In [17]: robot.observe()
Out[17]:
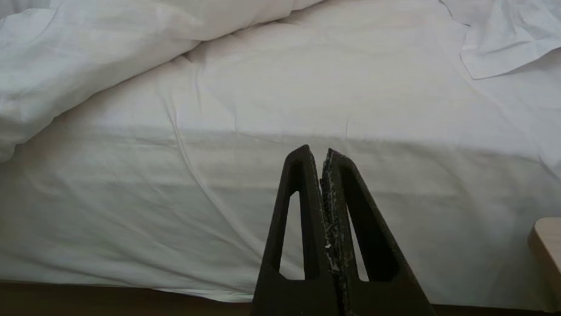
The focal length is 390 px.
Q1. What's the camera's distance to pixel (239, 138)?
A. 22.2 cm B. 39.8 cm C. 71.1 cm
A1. B.

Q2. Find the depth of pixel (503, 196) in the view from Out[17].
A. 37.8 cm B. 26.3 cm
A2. A.

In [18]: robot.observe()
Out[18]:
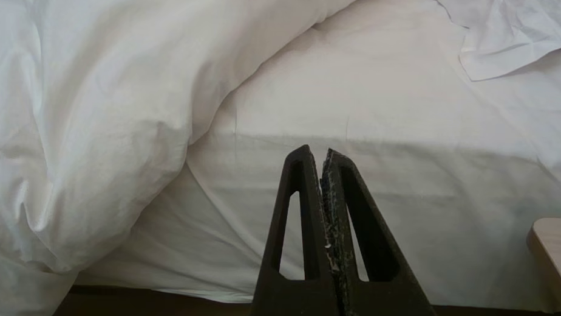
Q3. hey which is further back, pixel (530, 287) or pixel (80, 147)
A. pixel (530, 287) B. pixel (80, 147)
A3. A.

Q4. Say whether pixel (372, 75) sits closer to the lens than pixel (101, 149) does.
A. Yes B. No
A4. B.

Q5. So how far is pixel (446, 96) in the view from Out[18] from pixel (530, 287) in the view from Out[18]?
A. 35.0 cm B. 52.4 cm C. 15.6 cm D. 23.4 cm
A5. D.

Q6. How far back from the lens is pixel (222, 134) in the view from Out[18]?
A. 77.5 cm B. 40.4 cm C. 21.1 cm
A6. B.

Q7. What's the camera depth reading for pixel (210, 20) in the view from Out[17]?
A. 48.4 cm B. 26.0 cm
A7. A.

